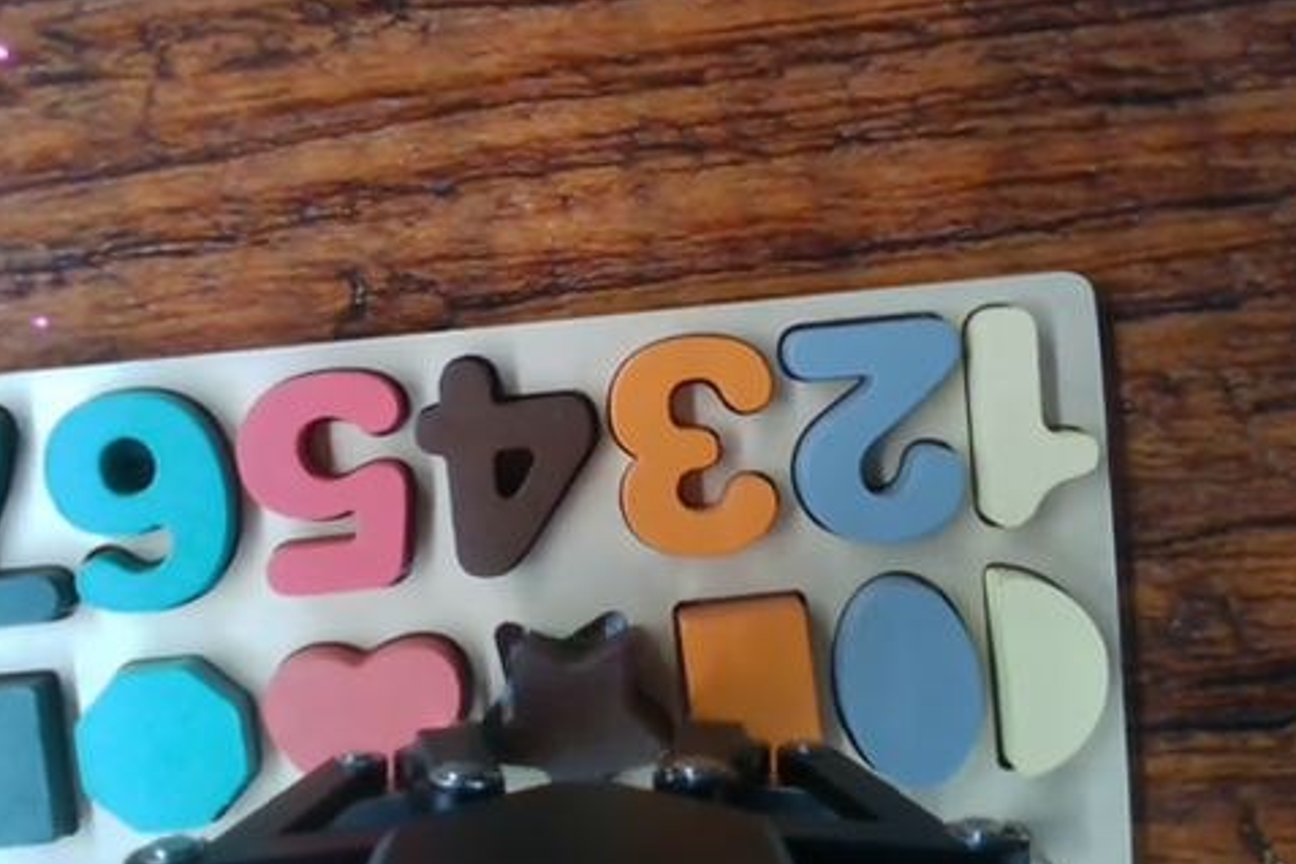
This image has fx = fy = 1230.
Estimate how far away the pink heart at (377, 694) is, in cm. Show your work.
True size: about 4.2 cm
Edge pixels: (265, 717), (465, 677)
Size in the image = sqrt((465 - 265)^2 + (717 - 677)^2) = 204 px
Depth = focal length * true size / size in the image = 1230 * 4.2 / 204 = 25.3 cm
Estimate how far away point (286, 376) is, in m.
0.257
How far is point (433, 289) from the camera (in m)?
0.265
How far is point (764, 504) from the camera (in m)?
0.247
